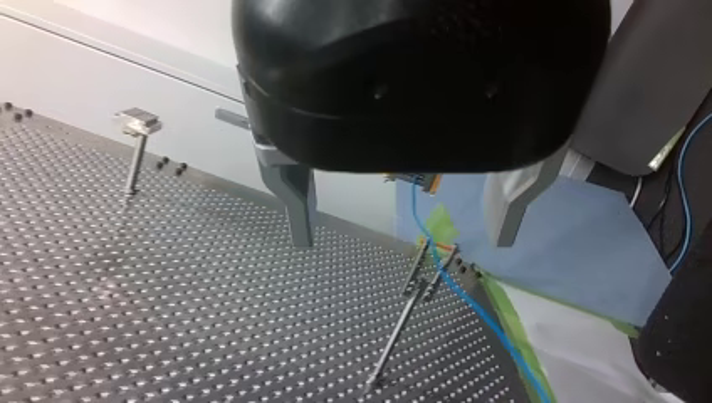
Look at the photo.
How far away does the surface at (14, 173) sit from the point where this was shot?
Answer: Around 61.5cm.
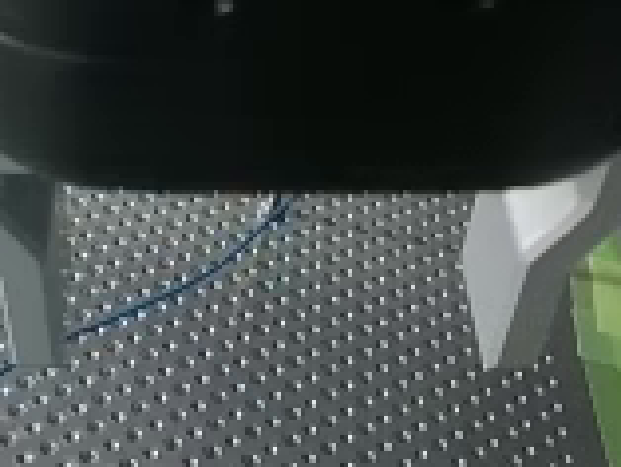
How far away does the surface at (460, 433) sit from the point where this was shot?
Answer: Around 65.3cm.
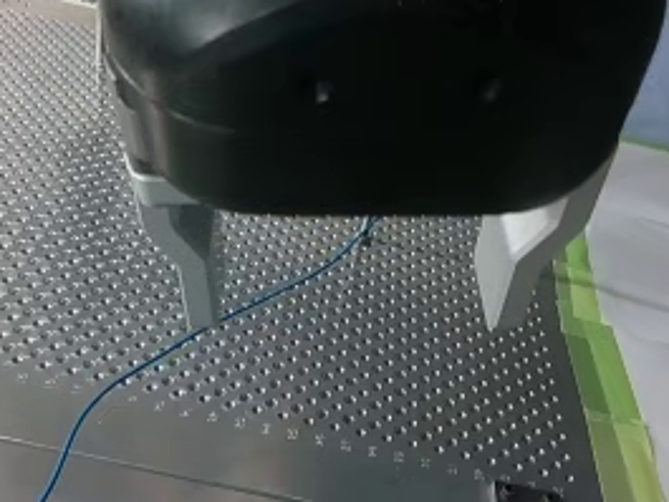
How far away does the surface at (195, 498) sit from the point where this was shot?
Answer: Around 49.4cm.
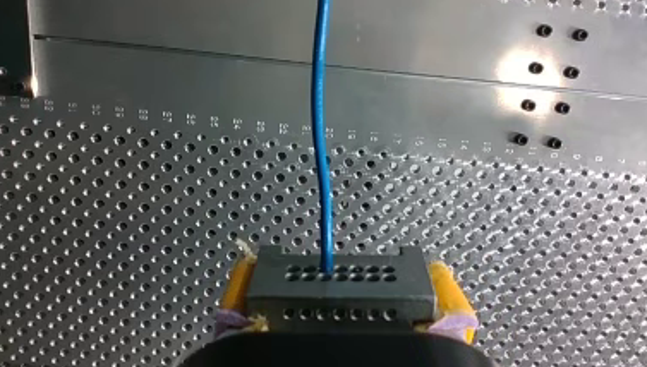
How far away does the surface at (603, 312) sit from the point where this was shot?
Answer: Around 49.7cm.
